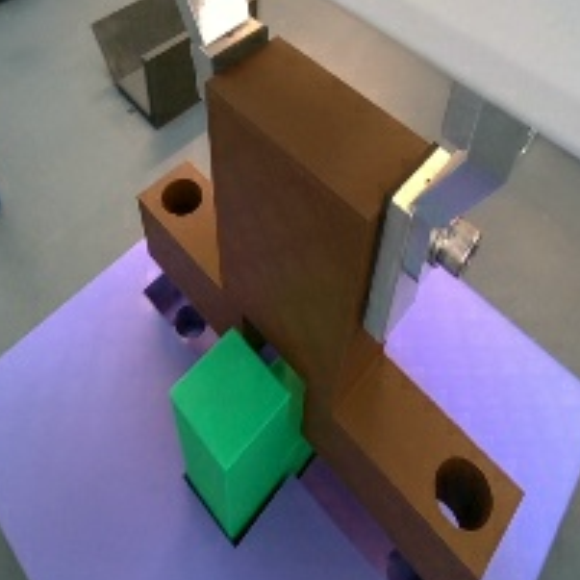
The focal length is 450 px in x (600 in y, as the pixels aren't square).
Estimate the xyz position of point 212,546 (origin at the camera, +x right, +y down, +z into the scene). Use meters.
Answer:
(-0.032, 0.079, 0.181)

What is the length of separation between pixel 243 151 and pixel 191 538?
0.120 metres

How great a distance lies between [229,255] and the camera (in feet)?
0.561

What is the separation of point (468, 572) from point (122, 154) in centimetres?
33.8

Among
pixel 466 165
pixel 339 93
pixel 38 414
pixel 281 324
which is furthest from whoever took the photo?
pixel 38 414

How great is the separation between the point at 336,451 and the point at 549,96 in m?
0.130

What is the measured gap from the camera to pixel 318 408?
0.170m

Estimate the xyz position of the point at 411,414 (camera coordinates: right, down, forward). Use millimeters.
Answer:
(45, 35, 167)

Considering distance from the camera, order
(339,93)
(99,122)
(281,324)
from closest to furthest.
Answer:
1. (339,93)
2. (281,324)
3. (99,122)

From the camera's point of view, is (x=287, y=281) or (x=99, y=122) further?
(x=99, y=122)

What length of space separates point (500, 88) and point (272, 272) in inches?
3.71

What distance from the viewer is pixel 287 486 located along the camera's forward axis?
0.196 meters

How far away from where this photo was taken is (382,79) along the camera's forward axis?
0.450 metres

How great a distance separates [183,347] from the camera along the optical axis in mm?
225

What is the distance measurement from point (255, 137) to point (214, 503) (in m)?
0.106

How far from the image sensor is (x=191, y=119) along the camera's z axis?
1.313 ft

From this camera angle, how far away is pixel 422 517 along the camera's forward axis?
14.8 centimetres

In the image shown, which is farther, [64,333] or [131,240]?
[131,240]

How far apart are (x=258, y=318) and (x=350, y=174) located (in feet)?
0.234

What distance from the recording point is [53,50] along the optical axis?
17.18 inches

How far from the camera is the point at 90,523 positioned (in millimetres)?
181

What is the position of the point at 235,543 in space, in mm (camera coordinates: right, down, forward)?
(-24, 83, 191)

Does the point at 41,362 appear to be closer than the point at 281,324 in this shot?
No
